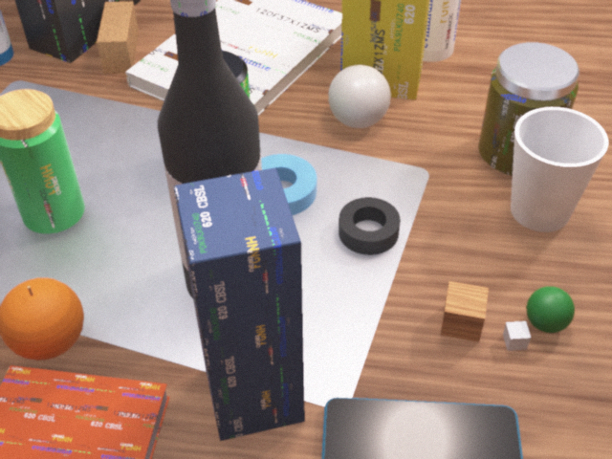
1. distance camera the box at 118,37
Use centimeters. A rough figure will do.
94 centimeters
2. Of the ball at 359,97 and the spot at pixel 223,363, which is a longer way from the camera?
The ball at 359,97
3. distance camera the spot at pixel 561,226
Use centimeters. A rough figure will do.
79 centimeters
